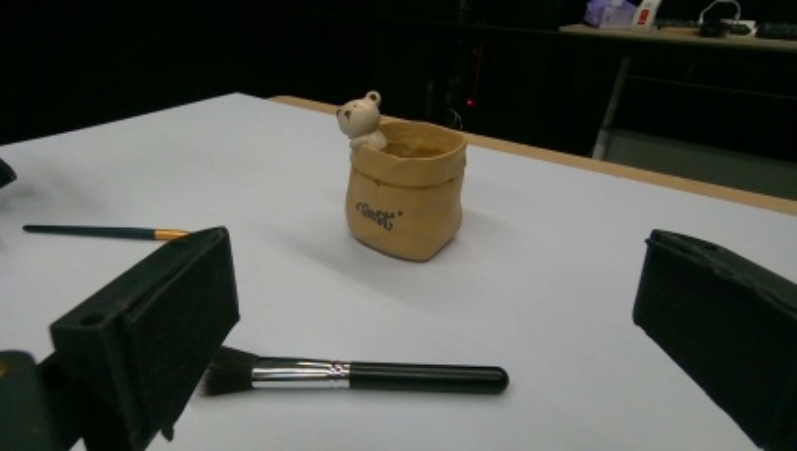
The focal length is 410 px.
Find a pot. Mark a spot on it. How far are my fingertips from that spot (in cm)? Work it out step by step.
Where the fingertips would meet: pixel (429, 249), depth: about 11.2 cm
Pot: pixel (405, 192), depth: about 25.5 cm
Ahead = object depth - fingertip depth = 25.5 - 11.2 = 14.3 cm
Right of the fingertips: about -0.4 cm
Down from the fingertips: about -2.7 cm
Total distance = sqrt(ahead^2 + right^2 + down^2) = sqrt(14.3^2 + (-0.4)^2 + (-2.7)^2) = 14.6 cm
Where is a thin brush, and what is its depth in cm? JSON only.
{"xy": [104, 232], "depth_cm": 30.6}
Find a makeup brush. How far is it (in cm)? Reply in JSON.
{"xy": [376, 374], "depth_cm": 18.6}
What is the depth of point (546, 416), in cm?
18.0
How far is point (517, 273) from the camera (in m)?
0.27
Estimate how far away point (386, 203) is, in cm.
26.1
